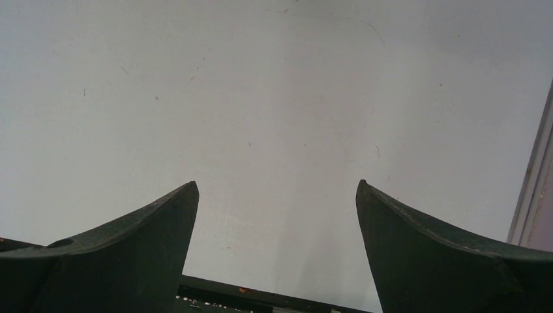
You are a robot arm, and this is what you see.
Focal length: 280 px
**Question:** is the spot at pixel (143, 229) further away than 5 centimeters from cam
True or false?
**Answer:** True.

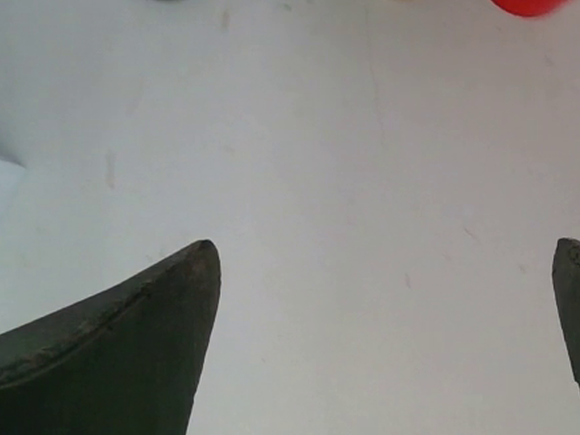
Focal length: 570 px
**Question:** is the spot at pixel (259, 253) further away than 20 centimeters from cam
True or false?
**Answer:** True.

